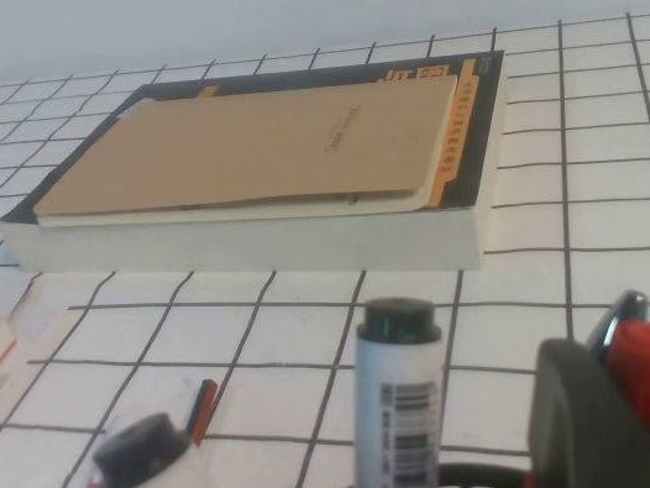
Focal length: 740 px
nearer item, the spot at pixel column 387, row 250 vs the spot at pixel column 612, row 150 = spot at pixel column 387, row 250
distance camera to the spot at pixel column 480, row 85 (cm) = 43.1
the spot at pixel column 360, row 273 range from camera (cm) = 36.5
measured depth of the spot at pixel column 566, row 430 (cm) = 9.0
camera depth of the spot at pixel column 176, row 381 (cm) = 33.0
